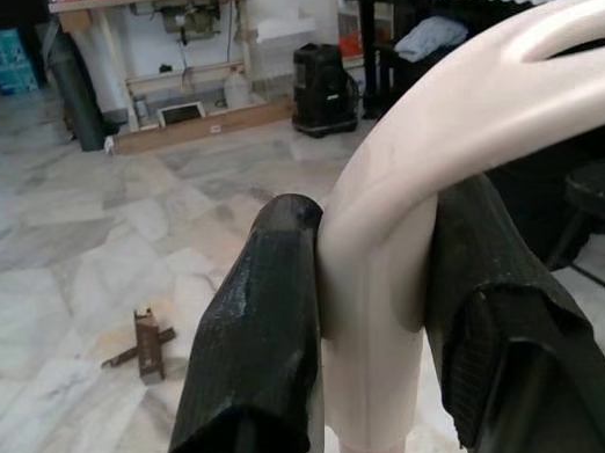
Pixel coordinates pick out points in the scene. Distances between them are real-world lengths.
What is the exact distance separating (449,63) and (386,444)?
92mm

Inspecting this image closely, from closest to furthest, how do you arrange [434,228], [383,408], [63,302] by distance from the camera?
[434,228] → [383,408] → [63,302]

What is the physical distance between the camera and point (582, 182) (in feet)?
3.062

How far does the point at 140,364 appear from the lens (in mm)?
1082

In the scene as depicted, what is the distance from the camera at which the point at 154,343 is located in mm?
1130

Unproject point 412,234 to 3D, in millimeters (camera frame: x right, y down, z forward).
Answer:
(16, 1, 68)

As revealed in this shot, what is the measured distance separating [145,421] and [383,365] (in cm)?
106.3

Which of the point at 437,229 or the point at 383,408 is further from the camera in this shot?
the point at 383,408

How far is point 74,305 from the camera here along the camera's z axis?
137.1 centimetres

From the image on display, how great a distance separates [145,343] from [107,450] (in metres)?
0.231

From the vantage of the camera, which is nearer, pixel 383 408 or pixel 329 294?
pixel 329 294

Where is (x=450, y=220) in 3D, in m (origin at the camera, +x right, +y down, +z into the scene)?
(0.023, -0.001, 0.074)

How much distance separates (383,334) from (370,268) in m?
0.016

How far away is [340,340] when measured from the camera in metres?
0.085

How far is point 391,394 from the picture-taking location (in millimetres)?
99

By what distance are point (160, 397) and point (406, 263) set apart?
3.637 feet

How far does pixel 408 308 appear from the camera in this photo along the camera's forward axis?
0.078 meters

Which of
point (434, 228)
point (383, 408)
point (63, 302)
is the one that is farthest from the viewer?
point (63, 302)

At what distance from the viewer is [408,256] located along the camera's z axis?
0.233 feet

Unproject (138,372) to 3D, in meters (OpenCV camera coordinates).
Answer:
(-0.387, 0.345, 1.129)

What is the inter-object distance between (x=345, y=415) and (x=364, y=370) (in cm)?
1.9

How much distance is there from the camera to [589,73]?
7.8 centimetres
